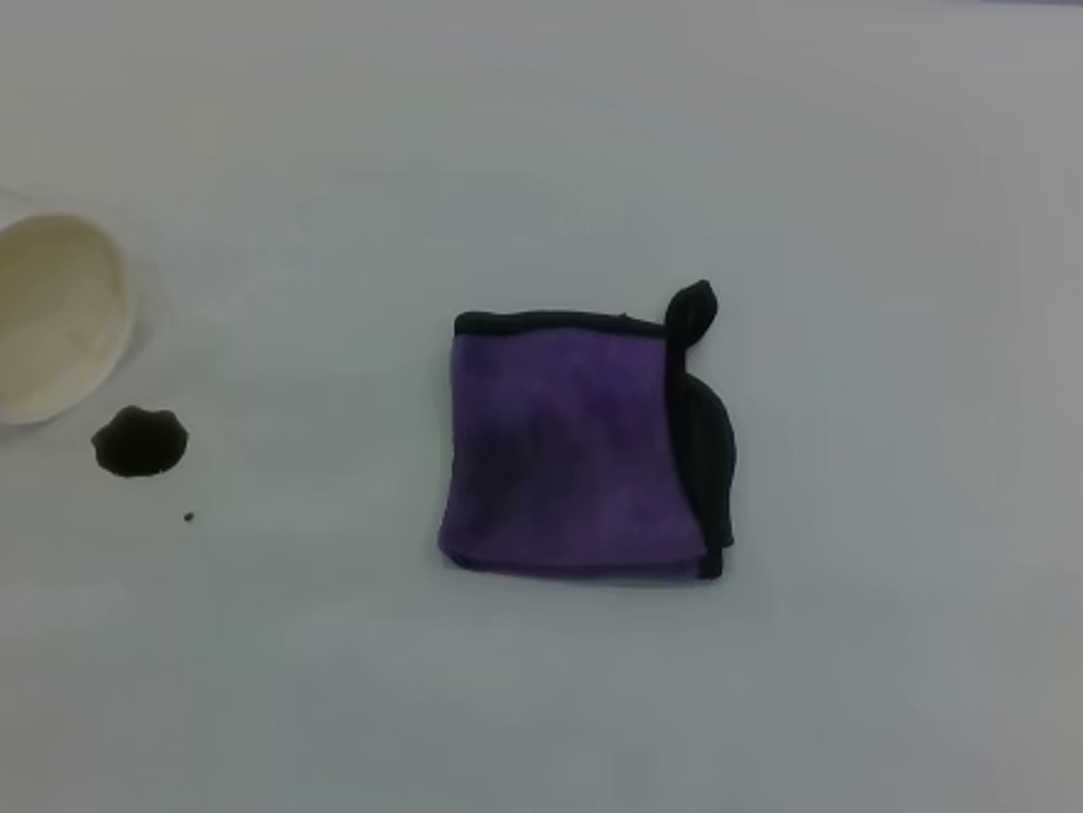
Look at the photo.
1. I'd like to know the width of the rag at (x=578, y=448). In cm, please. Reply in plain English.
The span of the rag at (x=578, y=448) from edge to edge is 10.9 centimetres.
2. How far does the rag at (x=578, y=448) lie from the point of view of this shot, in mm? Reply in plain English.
The distance from the camera to the rag at (x=578, y=448) is 585 millimetres.
